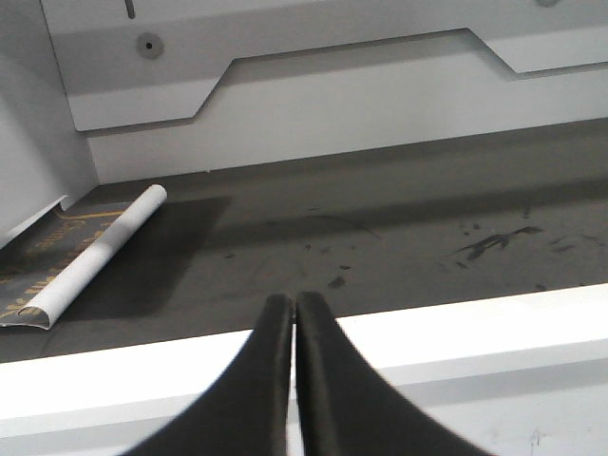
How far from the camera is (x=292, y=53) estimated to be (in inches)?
40.28

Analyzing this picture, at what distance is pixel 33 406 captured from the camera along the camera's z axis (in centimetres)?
36.2

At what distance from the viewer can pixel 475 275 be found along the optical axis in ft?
1.61

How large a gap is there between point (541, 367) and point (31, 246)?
0.71 meters

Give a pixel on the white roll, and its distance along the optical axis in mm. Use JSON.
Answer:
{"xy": [96, 257], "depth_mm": 600}

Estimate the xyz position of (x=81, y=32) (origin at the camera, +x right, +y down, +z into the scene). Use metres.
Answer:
(-0.437, -0.367, 0.978)

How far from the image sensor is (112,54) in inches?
39.19

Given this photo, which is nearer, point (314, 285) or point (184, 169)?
point (314, 285)

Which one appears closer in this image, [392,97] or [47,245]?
[47,245]

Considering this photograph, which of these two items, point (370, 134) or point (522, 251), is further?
point (370, 134)

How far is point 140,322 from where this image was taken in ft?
1.59

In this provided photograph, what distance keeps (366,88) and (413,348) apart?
79.5cm

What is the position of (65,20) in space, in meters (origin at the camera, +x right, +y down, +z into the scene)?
(-0.466, -0.389, 0.968)

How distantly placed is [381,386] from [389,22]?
1035mm

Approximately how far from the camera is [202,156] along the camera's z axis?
1104mm

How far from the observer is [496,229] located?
590 millimetres

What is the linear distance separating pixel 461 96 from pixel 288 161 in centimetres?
42.2

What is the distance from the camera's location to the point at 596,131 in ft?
3.23
